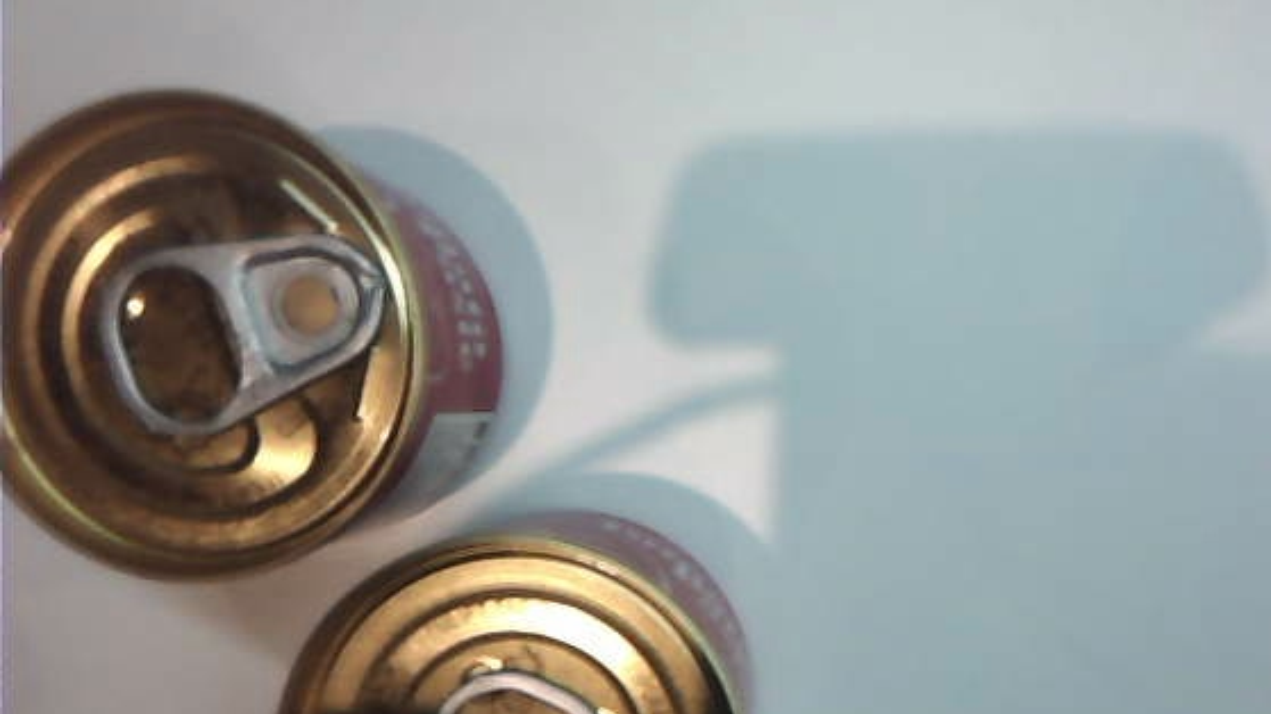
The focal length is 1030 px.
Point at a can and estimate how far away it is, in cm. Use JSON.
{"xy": [251, 335], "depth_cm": 11.6}
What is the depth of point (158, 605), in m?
0.16
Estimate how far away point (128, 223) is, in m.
0.12
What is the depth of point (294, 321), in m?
0.12
